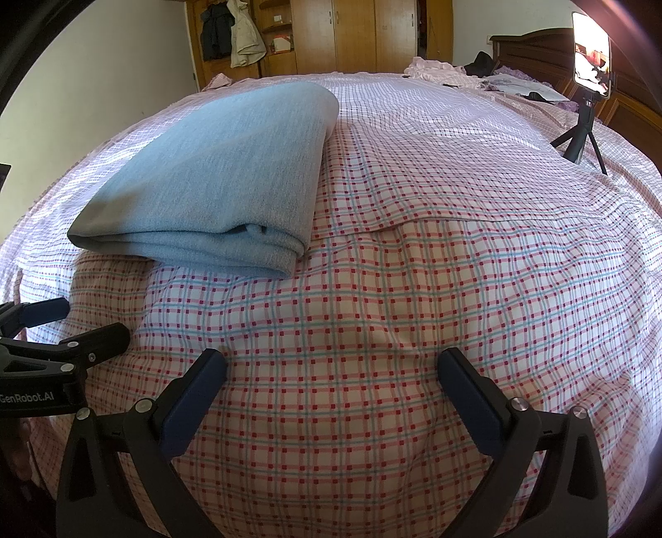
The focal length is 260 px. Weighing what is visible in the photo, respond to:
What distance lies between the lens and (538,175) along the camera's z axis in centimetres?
16.7

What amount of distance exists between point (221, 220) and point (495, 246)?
135 mm

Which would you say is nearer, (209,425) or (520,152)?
(209,425)

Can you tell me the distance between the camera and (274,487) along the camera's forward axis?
0.225 feet

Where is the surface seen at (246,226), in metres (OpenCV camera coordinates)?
(-0.036, -0.023, 0.106)

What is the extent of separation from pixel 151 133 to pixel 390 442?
0.633m

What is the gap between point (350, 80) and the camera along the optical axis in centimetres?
65.2

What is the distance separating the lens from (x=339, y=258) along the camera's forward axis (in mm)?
120

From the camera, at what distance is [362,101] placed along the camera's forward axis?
32.3 centimetres

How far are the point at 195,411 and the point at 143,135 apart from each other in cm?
63.1

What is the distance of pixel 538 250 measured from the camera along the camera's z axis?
0.357ft

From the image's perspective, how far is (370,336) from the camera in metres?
0.101

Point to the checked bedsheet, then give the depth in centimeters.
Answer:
(413, 269), 11.4 centimeters

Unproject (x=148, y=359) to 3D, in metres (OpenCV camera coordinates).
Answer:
(-0.094, 0.042, 0.103)

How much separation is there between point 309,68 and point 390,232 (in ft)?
8.992

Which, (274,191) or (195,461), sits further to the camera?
(274,191)

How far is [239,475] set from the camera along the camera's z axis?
71 millimetres
